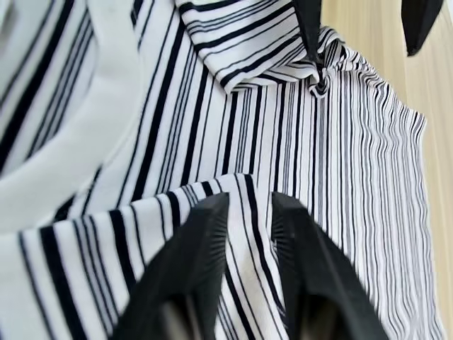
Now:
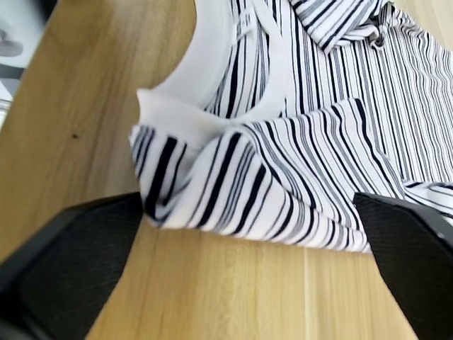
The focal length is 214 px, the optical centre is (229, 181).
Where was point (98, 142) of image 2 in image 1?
out of view
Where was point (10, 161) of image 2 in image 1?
out of view
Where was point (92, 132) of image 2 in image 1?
out of view
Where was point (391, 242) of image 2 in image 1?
on the gripper
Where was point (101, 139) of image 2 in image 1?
out of view
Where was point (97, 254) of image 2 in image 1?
on the gripper
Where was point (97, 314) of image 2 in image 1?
on the gripper
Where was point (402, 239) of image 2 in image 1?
on the gripper
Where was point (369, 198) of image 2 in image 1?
on the gripper
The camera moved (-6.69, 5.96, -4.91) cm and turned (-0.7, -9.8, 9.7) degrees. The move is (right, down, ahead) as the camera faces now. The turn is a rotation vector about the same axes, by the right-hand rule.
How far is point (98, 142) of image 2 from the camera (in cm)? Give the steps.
Same point in image 1: out of view, so can't triangulate
Depth by eye ~ 10.6 cm
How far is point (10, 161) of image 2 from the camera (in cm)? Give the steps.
Same point in image 1: out of view, so can't triangulate
Depth by eye ~ 9.0 cm
